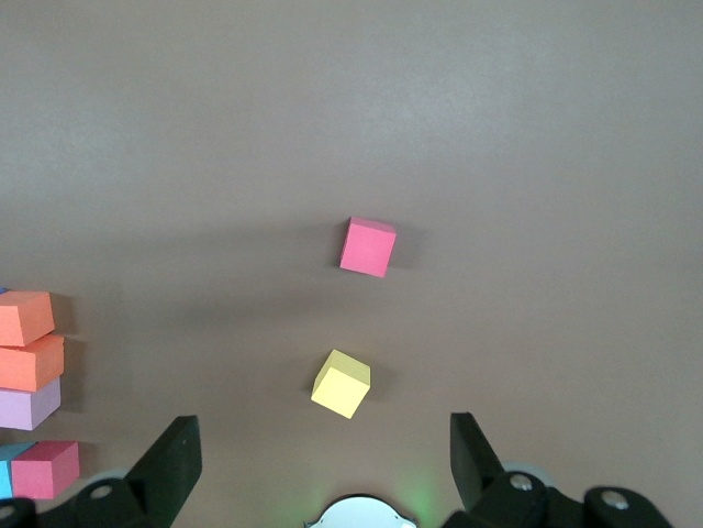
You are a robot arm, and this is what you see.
Could you tell me the width of the yellow block located at (343,382)?
Roughly 0.069 m.
Compute the depth of the orange block located at (25,310) in camera coordinates.
Roughly 0.584 m.
would the pink block located at (369,242) be more than 0.1 m across
Yes or no?
No.
